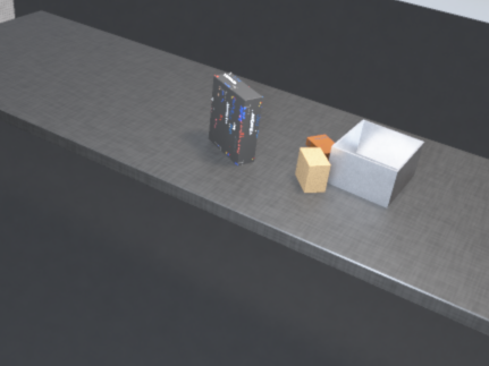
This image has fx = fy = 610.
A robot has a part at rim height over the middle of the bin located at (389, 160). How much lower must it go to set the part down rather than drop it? 0.076 metres
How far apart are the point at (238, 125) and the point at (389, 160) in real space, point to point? 0.325 metres
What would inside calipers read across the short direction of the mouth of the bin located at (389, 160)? 0.123 metres
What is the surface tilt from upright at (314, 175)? 0°
